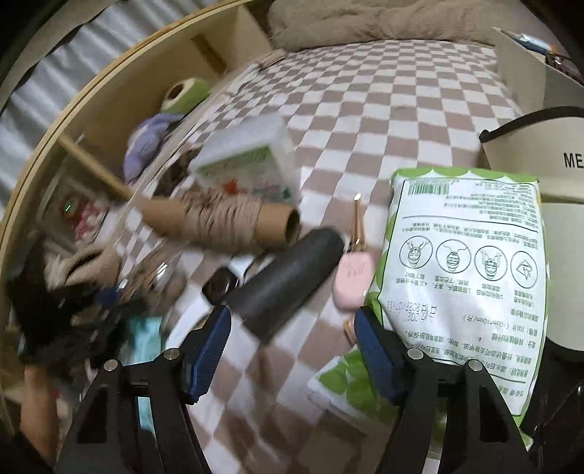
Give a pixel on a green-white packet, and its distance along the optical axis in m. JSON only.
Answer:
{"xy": [464, 276], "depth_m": 0.085}

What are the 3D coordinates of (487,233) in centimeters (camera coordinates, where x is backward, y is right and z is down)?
(-8.3, 9.9, -0.9)

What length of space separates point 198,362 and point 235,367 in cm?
12.1

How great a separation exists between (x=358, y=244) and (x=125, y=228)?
462mm

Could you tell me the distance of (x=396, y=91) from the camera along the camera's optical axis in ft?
0.885

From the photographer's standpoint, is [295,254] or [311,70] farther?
[311,70]

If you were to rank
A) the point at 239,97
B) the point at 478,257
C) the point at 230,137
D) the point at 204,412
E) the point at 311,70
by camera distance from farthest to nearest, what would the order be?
the point at 239,97 > the point at 311,70 > the point at 230,137 > the point at 204,412 > the point at 478,257

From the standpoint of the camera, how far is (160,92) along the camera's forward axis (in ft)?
1.709

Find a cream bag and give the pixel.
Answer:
(541, 146)

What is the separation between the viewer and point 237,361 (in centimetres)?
18.5

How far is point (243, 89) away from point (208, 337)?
2.034ft

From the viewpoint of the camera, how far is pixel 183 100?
0.479 m

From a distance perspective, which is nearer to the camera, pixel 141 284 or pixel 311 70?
pixel 141 284

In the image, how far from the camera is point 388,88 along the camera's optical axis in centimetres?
28.0

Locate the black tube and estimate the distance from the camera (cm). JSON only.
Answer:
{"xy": [281, 280], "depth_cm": 17.3}

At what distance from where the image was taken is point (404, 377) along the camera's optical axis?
0.205 feet

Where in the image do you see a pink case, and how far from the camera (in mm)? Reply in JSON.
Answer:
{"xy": [351, 280], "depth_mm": 171}

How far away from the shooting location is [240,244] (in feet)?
0.676

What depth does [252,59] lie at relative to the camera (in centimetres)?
60.3

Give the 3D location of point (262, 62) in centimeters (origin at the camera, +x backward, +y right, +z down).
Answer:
(-49.4, -9.4, -56.4)

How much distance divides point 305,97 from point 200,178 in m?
0.272
